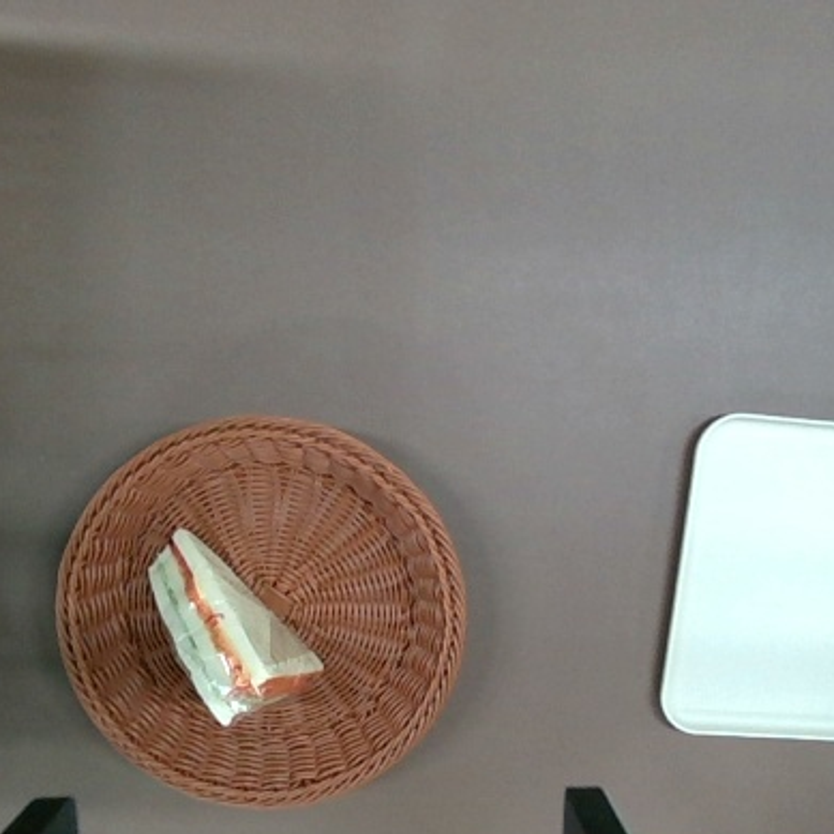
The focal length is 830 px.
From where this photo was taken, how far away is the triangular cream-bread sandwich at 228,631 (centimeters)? 55.4 cm
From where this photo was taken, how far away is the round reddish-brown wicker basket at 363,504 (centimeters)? 63.2 cm
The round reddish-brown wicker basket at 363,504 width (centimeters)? 29.1 cm
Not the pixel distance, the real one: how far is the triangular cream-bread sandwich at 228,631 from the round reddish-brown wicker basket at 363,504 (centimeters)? 14.3 cm
